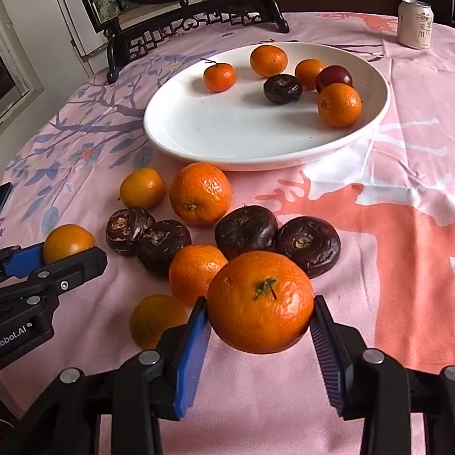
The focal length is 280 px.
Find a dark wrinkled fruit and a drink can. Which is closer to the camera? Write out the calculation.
Dark wrinkled fruit: at (308, 240), depth ~ 17.0 cm
Drink can: at (415, 15), depth ~ 31.2 cm
Compare the depths: 17.0 < 31.2
Answer: dark wrinkled fruit
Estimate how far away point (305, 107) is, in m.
0.269
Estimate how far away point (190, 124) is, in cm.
28.2
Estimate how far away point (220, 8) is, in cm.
45.4
